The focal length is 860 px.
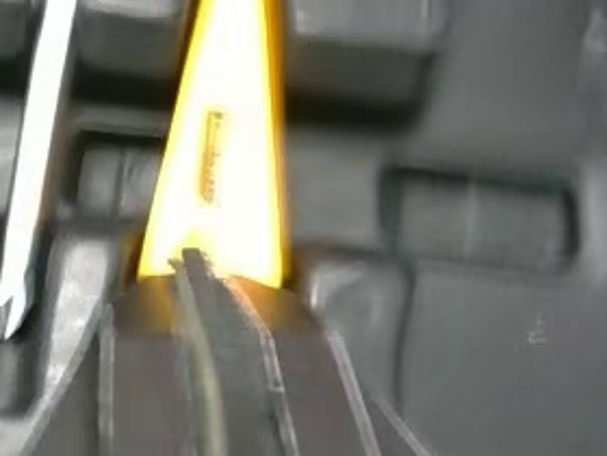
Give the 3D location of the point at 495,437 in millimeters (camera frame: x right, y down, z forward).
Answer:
(23, 26, 109)

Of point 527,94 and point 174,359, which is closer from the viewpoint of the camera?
point 174,359

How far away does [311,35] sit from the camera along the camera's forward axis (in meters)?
0.116

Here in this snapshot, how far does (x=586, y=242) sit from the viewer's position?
0.412 ft

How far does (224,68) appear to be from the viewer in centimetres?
11.0

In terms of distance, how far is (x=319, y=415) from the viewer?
0.067m

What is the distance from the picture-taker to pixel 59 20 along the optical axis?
0.114 metres

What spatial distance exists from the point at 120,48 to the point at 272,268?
0.129 feet

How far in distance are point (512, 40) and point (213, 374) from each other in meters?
0.080

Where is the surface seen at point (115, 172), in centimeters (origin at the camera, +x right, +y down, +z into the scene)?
(-2.7, -0.8, 11.9)

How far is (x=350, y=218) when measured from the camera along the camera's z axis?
120 mm

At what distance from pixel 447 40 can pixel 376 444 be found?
0.226ft

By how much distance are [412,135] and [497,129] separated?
0.46 inches

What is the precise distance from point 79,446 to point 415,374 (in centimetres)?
5.4

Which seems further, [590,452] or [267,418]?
[590,452]

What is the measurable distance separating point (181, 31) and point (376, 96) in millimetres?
28

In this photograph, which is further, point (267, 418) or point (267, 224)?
point (267, 224)

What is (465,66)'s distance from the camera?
0.418 feet

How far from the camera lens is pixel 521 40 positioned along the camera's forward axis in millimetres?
130

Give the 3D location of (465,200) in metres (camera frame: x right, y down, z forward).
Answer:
(0.022, -0.004, 0.124)

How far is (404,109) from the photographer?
12.3 cm
